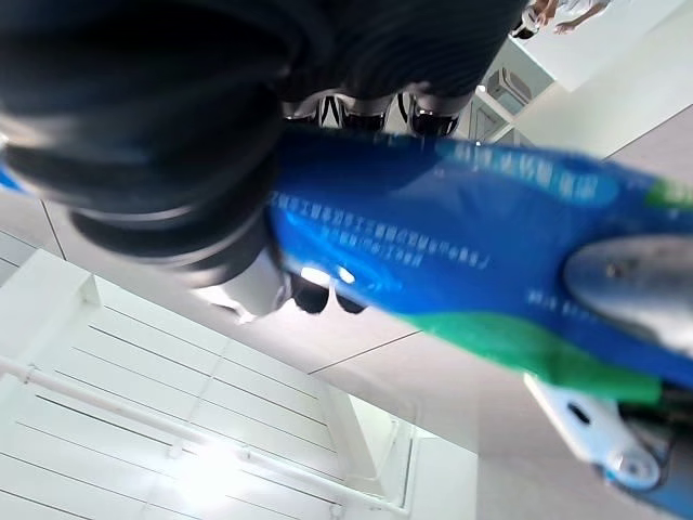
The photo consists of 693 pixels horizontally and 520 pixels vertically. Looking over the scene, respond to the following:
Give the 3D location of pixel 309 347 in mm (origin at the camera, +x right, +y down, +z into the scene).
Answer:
(-61, 215, 1046)

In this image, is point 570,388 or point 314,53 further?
point 570,388

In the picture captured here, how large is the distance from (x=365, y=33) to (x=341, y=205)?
3.4cm

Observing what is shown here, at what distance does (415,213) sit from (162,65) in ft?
0.177

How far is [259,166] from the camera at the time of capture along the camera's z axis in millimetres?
69

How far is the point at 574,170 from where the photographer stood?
75 mm

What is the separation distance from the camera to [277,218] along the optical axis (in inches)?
3.50

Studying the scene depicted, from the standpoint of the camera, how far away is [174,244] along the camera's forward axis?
6.5 centimetres

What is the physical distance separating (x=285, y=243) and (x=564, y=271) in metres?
0.067

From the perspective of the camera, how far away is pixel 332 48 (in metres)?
0.065

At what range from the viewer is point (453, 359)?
33.91 inches

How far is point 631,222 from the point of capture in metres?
0.072

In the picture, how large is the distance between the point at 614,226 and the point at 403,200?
44 mm

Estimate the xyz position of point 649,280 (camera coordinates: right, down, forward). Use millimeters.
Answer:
(60, 1, 64)

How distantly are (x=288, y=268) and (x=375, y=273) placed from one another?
2.9 cm

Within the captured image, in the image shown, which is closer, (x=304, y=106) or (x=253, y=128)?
(x=253, y=128)

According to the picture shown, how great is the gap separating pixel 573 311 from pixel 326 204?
0.206 feet

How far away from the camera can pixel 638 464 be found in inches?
3.90

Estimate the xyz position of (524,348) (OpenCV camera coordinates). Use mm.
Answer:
(52, 19, 91)

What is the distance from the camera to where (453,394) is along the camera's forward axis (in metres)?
1.017
